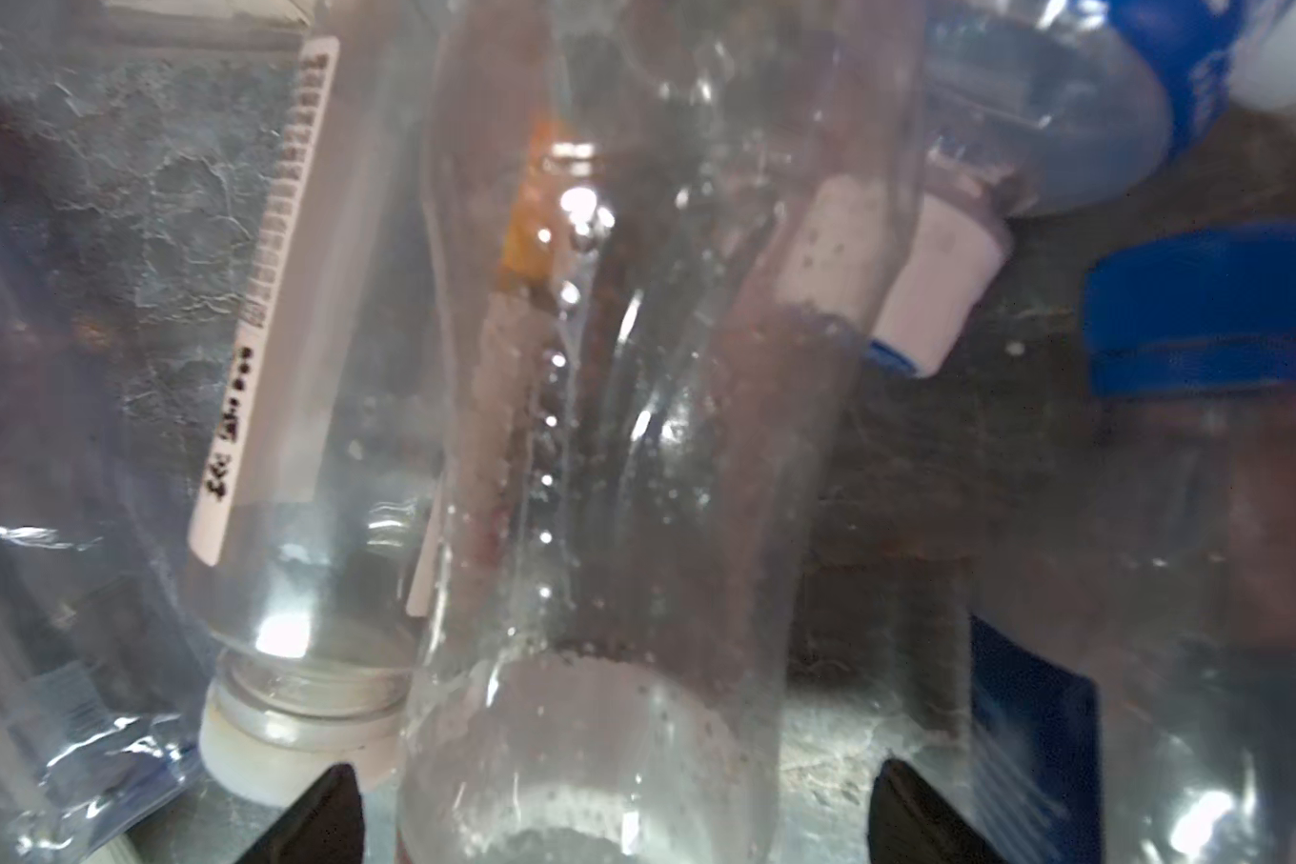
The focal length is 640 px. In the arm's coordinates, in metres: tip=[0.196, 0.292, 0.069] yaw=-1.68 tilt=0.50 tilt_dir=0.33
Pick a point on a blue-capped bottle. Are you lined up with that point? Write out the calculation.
Blue-capped bottle: pixel (1251, 665)
Going straight down, the gripper lands at: (659, 654)
Gap right in the picture ≈ 0.088 m
Gap up in the picture ≈ 0.021 m
Picture right, in the arm's axes = (cos(yaw), sin(yaw)) = (cos(-1.68), sin(-1.68)) = (-0.109, -0.994)
Picture up, in the arm's axes = (-sin(yaw), cos(yaw)) = (0.994, -0.109)
Move = gap right · picture right + gap up · picture up = 0.088 · (-0.109, -0.994) + 0.021 · (0.994, -0.109) = (0.011, -0.090) m
Target = tip + move = (0.196, 0.292) + (0.011, -0.090) = (0.207, 0.202) m
Distance to move = √(0.011² + (-0.090)²) = 0.091 m
Lined up (within 0.02 m)? 0.091 ≥ 0.02, so no
